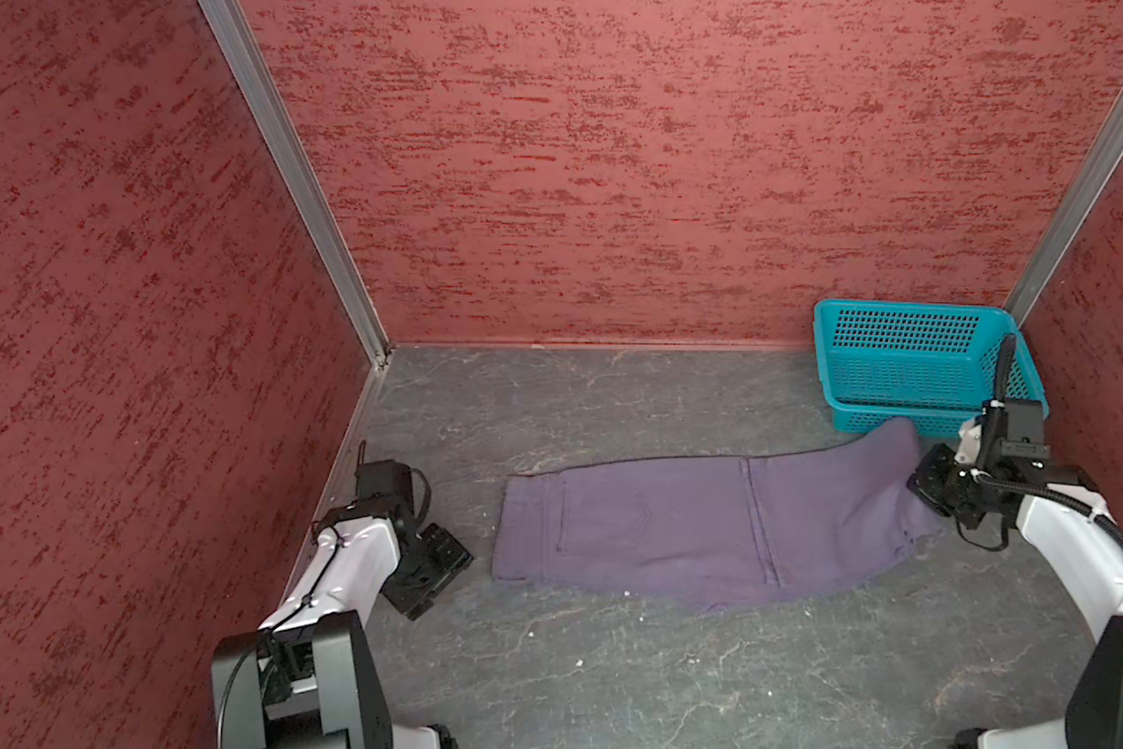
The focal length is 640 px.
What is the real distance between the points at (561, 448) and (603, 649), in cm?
35.2
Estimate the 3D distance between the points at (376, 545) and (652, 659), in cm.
42.5
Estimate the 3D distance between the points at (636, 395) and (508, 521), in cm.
33.2
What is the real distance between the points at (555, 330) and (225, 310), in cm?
54.9
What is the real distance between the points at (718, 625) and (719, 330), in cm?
57.8
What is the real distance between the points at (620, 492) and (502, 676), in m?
0.31
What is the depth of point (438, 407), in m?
1.15
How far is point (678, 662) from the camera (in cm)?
86.6
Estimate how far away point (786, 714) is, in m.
0.82
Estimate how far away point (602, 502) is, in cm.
100.8
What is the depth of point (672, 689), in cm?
84.5
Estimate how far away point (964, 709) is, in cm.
83.4
